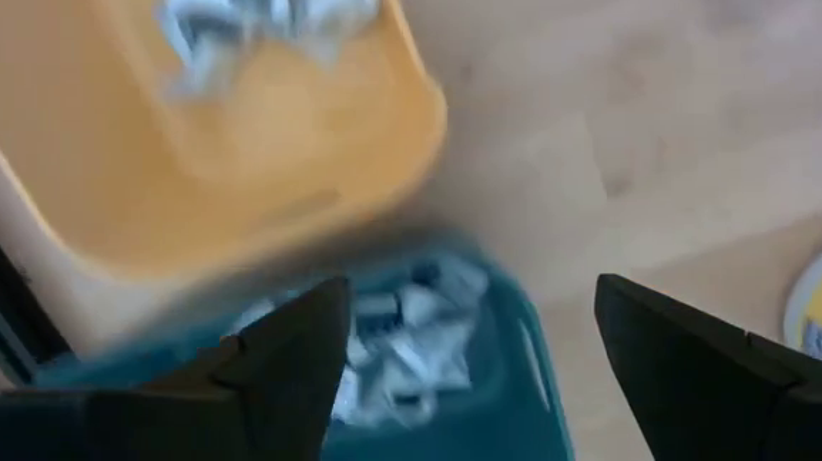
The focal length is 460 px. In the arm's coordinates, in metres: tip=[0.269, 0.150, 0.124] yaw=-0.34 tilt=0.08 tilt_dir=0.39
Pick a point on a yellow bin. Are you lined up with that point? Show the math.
Yellow bin: at (175, 189)
Going straight down, the gripper lands at: (434, 172)
Offset right in the image ~ -0.122 m
Offset up in the image ~ -0.003 m
Image right, in the arm's axes = (cos(yaw), sin(yaw)) = (cos(-0.34), sin(-0.34)) = (0.943, -0.333)
Image up, in the arm's axes = (-sin(yaw), cos(yaw)) = (0.333, 0.943)
Move = offset right * image right + offset up * image up = -0.122 * (0.943, -0.333) + (-0.003) * (0.333, 0.943) = (-0.116, 0.038) m
Target = tip + move = (0.269, 0.150) + (-0.116, 0.038) = (0.153, 0.188) m
Distance to move = sqrt((-0.116)**2 + 0.038**2) = 0.122 m
Lined up (within 0.02 m)? 0.122 >= 0.02, so no
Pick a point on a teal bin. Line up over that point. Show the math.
Teal bin: at (499, 423)
Going straight down, the gripper lands at: (434, 172)
Offset right in the image ~ 0.035 m
Offset up in the image ~ -0.138 m
Image right, in the arm's axes = (cos(yaw), sin(yaw)) = (cos(-0.34), sin(-0.34)) = (0.943, -0.333)
Image up, in the arm's axes = (-sin(yaw), cos(yaw)) = (0.333, 0.943)
Move = offset right * image right + offset up * image up = 0.035 * (0.943, -0.333) + (-0.138) * (0.333, 0.943) = (-0.013, -0.142) m
Target = tip + move = (0.269, 0.150) + (-0.013, -0.142) = (0.256, 0.008) m
Distance to move = sqrt((-0.013)**2 + (-0.142)**2) = 0.143 m
Lined up already (within 0.02 m)? 0.143 >= 0.02, so no
